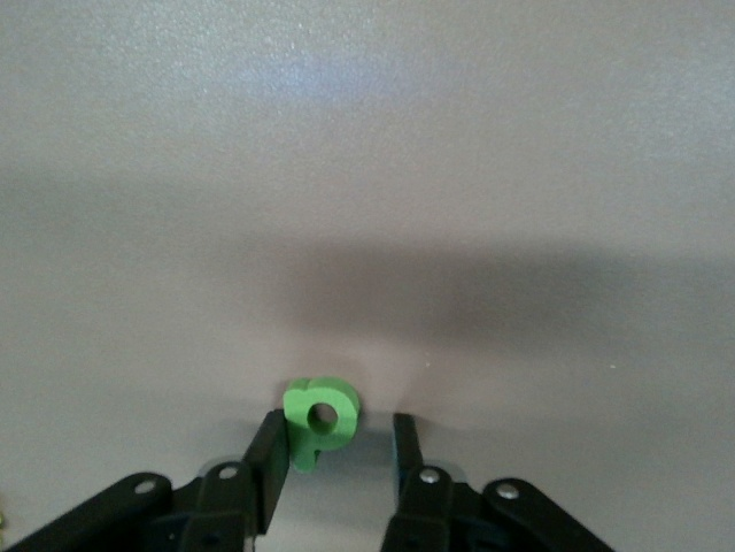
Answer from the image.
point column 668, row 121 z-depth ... 128 mm
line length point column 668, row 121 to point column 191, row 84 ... 141 mm
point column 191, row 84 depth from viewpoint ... 133 mm
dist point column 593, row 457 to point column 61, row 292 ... 193 mm
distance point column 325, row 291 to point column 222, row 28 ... 84 mm
